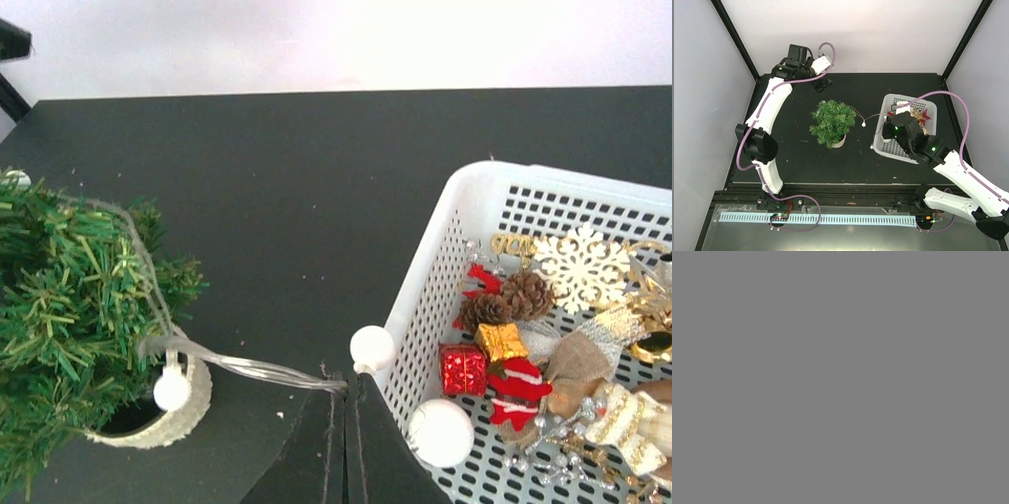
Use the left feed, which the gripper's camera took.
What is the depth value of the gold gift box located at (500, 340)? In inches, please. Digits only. 13.2
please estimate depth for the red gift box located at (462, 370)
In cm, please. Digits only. 32.6
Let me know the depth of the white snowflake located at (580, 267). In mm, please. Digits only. 364
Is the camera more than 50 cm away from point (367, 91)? yes
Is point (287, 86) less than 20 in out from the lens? no
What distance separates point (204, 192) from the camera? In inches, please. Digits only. 21.7
